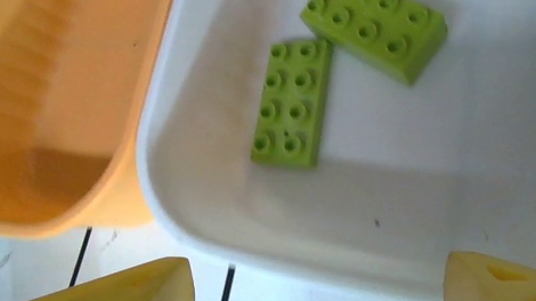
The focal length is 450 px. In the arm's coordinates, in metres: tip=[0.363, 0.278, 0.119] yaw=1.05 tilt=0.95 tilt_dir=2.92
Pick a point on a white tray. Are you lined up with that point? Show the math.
White tray: at (495, 156)
Going straight down, the gripper lands at: (370, 288)
Error right in the image ≈ 0.040 m
Error up in the image ≈ 0.052 m
Image right, in the arm's axes = (cos(yaw), sin(yaw)) = (cos(1.05), sin(1.05)) = (0.498, 0.867)
Image up, in the arm's axes = (-sin(yaw), cos(yaw)) = (-0.867, 0.498)
Move = error right × image right + error up × image up = 0.040 × (0.498, 0.867) + 0.052 × (-0.867, 0.498) = (-0.025, 0.061) m
New position = tip + move = (0.363, 0.278) + (-0.025, 0.061) = (0.338, 0.339) m
Distance to move = √((-0.025)² + 0.061²) = 0.066 m
Lined up (within 0.02 m)? 0.066 ≥ 0.02, so no
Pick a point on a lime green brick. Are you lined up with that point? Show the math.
Lime green brick: at (383, 27)
Going straight down, the gripper lands at: (370, 288)
Error right in the image ≈ 0.004 m
Error up in the image ≈ 0.110 m
Image right, in the arm's axes = (cos(yaw), sin(yaw)) = (cos(1.05), sin(1.05)) = (0.498, 0.867)
Image up, in the arm's axes = (-sin(yaw), cos(yaw)) = (-0.867, 0.498)
Move = error right × image right + error up × image up = 0.004 × (0.498, 0.867) + 0.110 × (-0.867, 0.498) = (-0.093, 0.058) m
New position = tip + move = (0.363, 0.278) + (-0.093, 0.058) = (0.270, 0.336) m
Distance to move = √((-0.093)² + 0.058²) = 0.110 m
Lined up (within 0.02 m)? 0.110 ≥ 0.02, so no
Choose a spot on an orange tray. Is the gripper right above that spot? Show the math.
Orange tray: at (49, 56)
Going straight down, the gripper lands at: (370, 288)
Error right in the image ≈ -0.229 m
Error up in the image ≈ 0.159 m
Image right, in the arm's axes = (cos(yaw), sin(yaw)) = (cos(1.05), sin(1.05)) = (0.498, 0.867)
Image up, in the arm's axes = (-sin(yaw), cos(yaw)) = (-0.867, 0.498)
Move = error right × image right + error up × image up = -0.229 × (0.498, 0.867) + 0.159 × (-0.867, 0.498) = (-0.252, -0.119) m
New position = tip + move = (0.363, 0.278) + (-0.252, -0.119) = (0.111, 0.159) m
Distance to move = √((-0.252)² + (-0.119)²) = 0.279 m
Lined up (within 0.02 m)? 0.279 ≥ 0.02, so no
